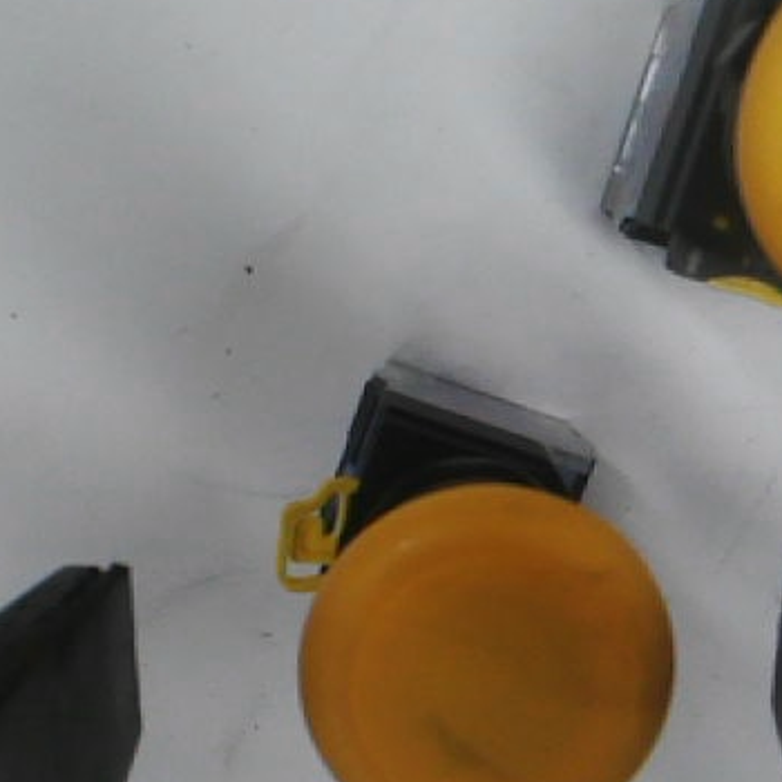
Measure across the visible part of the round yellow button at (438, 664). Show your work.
Real size: about 3.7 cm
Endpoints: (302, 664), (671, 664)
Size in the image = 671 - 302 = 369 px
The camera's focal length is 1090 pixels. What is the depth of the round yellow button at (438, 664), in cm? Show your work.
Distance = focal length * real size / size in the image = 1090 * 3.7 / 369 = 10.9 cm
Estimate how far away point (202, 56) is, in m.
0.167
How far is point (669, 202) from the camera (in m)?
0.141
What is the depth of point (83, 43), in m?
0.166
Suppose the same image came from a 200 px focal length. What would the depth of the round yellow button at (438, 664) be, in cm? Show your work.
Distance = focal length * real size / size in the image = 200 * 3.7 / 369 = 2.0 cm
